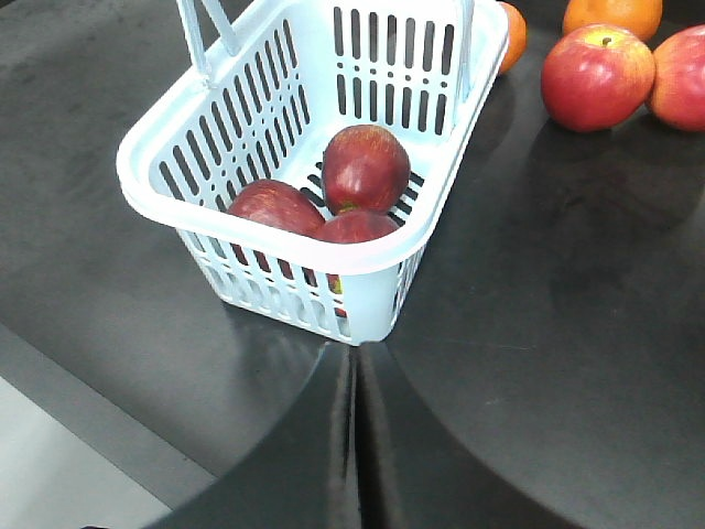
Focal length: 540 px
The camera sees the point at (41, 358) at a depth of 380 millimetres.
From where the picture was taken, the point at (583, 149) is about 495 millimetres away.
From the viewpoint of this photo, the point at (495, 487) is 69 millimetres away.
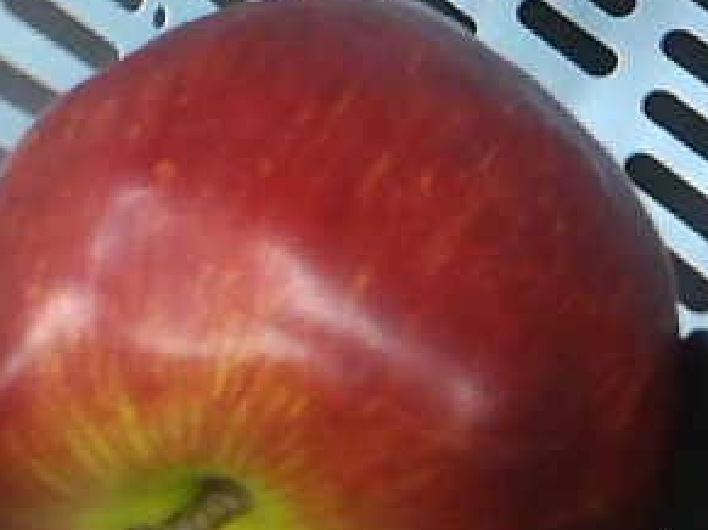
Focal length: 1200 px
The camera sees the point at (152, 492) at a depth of 90 millimetres.
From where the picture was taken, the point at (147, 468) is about 93 millimetres away.
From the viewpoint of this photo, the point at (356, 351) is 97 millimetres away.
